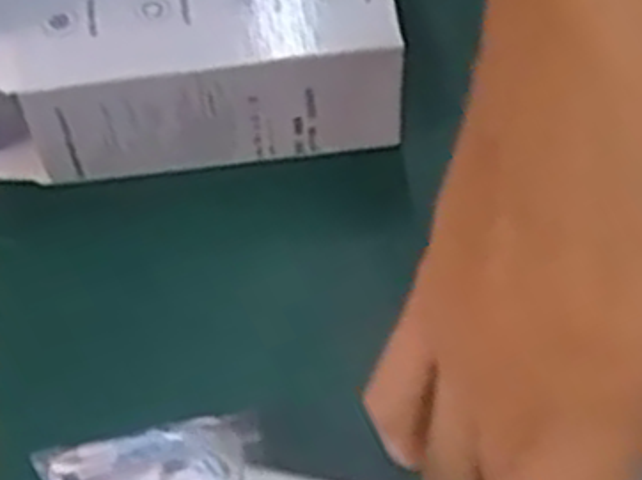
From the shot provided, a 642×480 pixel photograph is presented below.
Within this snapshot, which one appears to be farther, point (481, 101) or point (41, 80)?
point (41, 80)

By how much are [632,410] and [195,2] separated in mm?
351

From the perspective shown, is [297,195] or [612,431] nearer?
[612,431]

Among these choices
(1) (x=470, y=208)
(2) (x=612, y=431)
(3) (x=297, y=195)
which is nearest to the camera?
(2) (x=612, y=431)

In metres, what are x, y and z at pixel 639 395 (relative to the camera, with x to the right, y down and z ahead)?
(0.060, 0.029, 0.242)

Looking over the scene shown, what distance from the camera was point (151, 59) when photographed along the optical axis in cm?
52.7

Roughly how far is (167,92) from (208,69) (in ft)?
0.063

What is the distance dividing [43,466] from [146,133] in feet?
0.477

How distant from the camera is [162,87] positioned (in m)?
0.531

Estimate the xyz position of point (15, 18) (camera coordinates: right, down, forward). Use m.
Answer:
(-0.126, -0.091, 0.538)

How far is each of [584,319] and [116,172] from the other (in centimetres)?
36.6

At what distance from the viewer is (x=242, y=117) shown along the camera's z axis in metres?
0.560

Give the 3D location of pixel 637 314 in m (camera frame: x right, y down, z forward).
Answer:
(0.060, 0.014, 0.245)

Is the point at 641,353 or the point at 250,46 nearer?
the point at 641,353

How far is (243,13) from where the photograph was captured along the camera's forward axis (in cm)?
54.4

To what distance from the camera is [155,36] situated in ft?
1.749

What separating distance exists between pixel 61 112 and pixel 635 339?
0.345 metres

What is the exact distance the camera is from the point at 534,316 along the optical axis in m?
0.247

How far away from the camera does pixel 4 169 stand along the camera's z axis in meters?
0.583

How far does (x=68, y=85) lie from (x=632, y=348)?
13.11 inches

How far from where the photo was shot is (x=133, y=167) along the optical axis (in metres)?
0.576

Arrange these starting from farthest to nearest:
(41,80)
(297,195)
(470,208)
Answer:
(297,195) > (41,80) > (470,208)

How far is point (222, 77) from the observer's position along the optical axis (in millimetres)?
536
